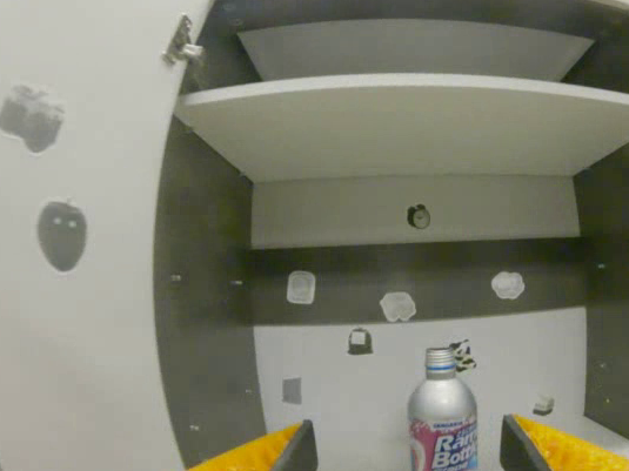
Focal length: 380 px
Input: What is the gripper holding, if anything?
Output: Nothing
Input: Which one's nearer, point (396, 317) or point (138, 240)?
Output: point (138, 240)
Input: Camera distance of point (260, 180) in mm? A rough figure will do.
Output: 527
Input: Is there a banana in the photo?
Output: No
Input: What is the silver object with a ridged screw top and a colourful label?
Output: A bottle
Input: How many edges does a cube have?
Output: Twelve
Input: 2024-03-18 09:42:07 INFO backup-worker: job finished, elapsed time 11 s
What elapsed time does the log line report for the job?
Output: 11 s
